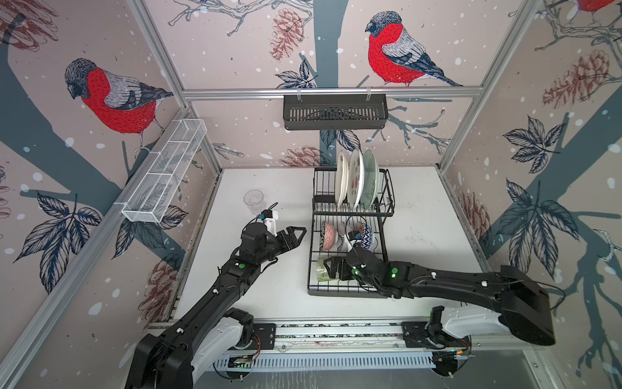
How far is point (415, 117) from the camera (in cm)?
107.0
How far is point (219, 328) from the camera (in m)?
0.590
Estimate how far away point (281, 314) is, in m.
0.801
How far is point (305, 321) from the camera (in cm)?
77.9
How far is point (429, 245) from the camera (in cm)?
95.8
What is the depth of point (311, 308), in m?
0.821
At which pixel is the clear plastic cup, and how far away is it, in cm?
(255, 199), 106.7 cm
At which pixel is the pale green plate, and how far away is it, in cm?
(370, 189), 71.1 cm
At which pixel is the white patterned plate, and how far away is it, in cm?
(357, 191), 69.1 cm
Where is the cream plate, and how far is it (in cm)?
(341, 180), 69.4 cm
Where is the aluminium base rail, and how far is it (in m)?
(310, 346), 0.734 m
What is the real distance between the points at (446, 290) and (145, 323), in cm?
89.7
